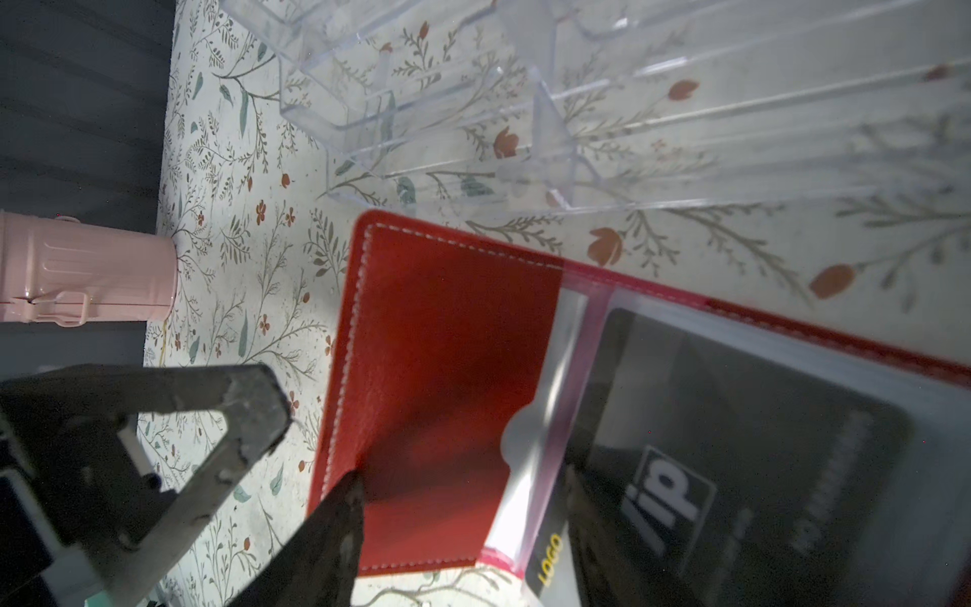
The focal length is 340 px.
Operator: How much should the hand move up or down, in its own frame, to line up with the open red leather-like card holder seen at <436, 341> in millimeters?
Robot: Up by 38 mm.
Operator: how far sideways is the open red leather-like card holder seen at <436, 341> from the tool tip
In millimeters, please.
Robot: Left by 10 mm.
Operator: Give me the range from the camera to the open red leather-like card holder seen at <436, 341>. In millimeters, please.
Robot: 90 mm.
